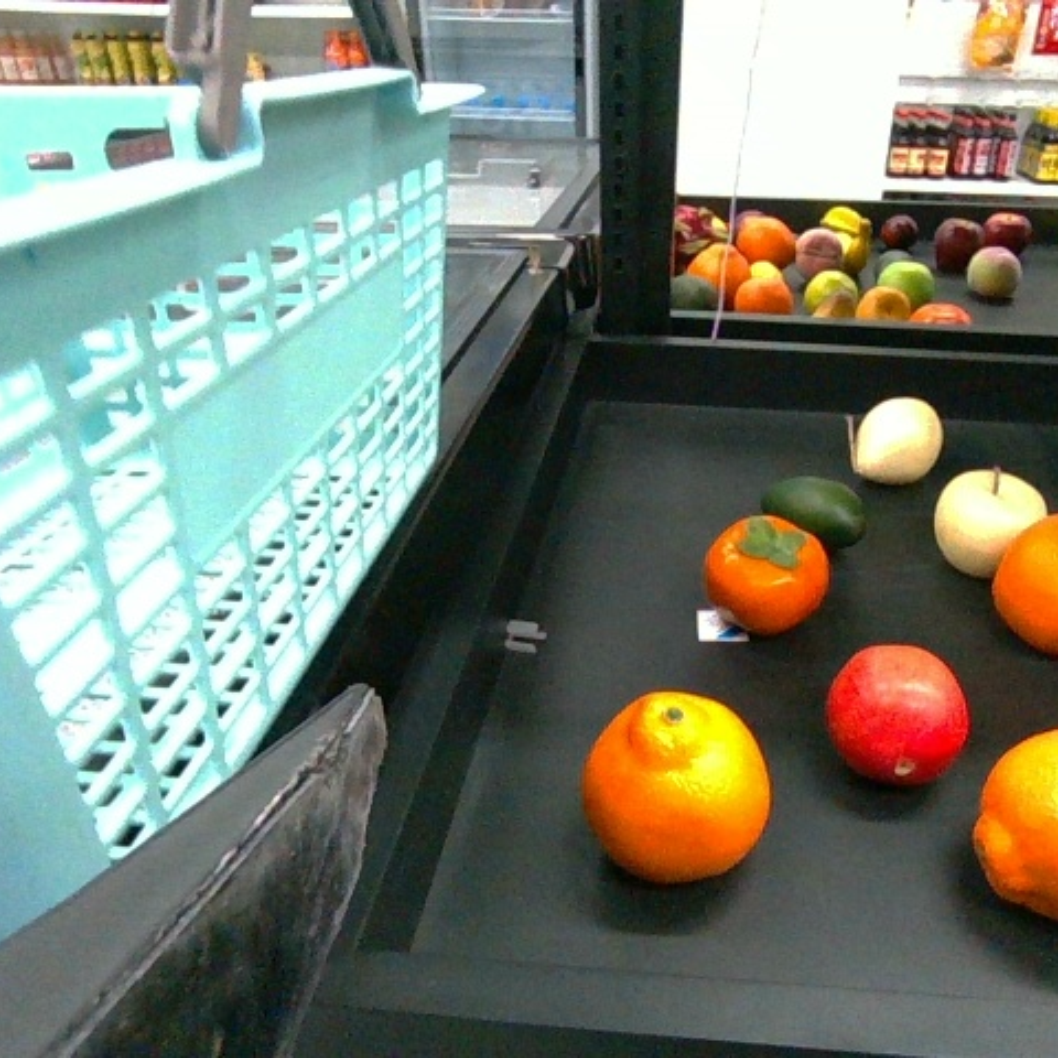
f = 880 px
The estimated depth of the turquoise basket from the camera is 24 cm.
Edge to edge, the red fruit spans 9 cm.
The distance from the camera to the red fruit comes out to 51 cm.
